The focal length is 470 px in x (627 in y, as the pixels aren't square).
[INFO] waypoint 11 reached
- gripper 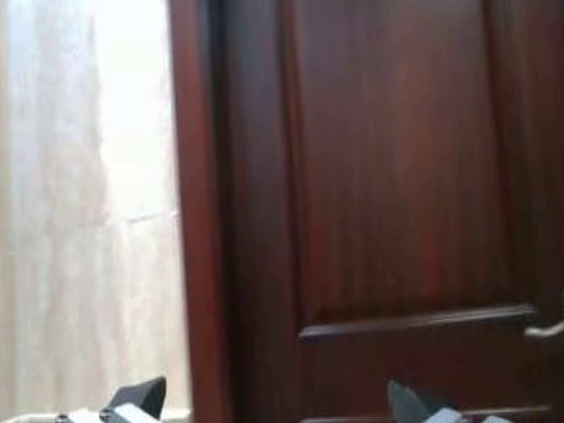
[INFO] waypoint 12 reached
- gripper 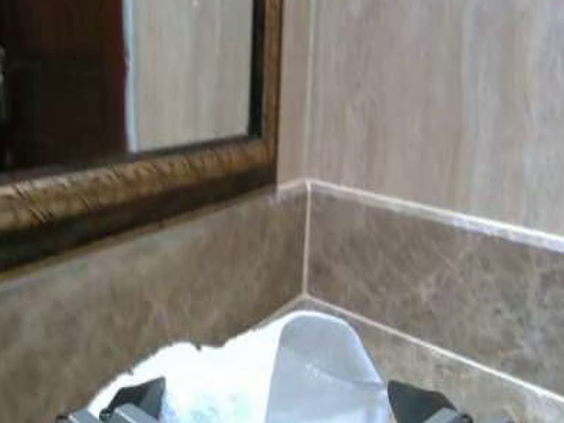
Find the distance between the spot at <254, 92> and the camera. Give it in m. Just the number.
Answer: 0.510
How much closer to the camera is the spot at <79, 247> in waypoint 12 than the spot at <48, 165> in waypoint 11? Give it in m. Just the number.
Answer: 0.640
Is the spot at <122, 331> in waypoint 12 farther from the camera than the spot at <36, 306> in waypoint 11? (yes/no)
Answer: no
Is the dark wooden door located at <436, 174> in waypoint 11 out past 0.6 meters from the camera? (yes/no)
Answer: yes
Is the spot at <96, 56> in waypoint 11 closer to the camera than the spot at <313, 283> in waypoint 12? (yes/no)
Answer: no
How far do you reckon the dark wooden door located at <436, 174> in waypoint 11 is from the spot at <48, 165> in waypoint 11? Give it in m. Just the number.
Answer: 0.810
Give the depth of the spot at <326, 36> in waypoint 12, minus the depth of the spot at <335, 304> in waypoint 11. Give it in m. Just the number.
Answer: -0.350
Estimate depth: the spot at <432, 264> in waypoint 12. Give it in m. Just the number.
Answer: 0.544
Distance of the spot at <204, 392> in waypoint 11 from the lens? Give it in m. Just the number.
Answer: 0.860
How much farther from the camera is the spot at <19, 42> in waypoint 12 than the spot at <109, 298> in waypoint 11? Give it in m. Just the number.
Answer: 0.153
